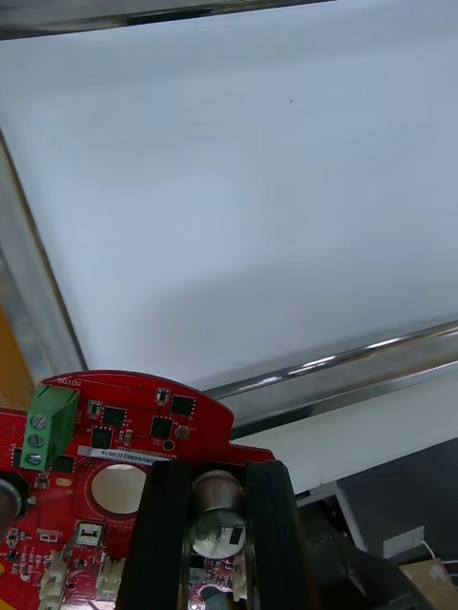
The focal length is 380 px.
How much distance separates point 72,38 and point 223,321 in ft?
0.55

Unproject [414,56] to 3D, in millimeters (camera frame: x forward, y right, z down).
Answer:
(204, 107, -132)

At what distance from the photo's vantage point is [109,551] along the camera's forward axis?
0.11 meters

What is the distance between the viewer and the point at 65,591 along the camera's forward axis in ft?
0.37

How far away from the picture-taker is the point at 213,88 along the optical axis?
188mm

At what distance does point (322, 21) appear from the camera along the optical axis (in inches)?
7.39

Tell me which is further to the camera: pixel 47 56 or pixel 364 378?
pixel 364 378

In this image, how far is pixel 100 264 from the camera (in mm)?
209

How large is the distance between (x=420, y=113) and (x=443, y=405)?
0.809 ft

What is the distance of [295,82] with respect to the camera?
0.20m

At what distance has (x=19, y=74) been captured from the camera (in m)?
0.17

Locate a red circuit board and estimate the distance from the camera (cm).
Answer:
[134,419], 10.9 cm

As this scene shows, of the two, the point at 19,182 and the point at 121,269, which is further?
the point at 121,269

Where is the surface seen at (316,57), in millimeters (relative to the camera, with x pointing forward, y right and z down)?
(193, 50, -124)

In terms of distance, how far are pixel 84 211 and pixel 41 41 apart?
76 mm

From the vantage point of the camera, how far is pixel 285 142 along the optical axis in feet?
0.68

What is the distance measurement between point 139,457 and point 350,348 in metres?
0.20

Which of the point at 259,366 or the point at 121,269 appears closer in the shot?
the point at 121,269
